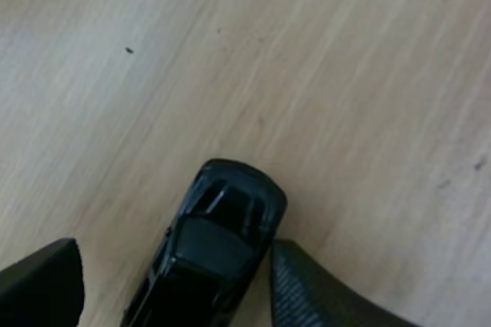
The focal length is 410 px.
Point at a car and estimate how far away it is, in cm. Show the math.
Position in the image: (179, 315)
Edge pixels: (154, 256), (240, 300)
Size in pixels = √((240 - 154)² + (300 - 256)²) = 97 px
True size ≈ 2.8 cm
Distance = focal length × true size / size in pixels = 410 × 2.8 / 97 = 11.8 cm
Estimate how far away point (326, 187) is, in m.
0.12
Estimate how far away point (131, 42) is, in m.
0.14
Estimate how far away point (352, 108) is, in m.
0.12
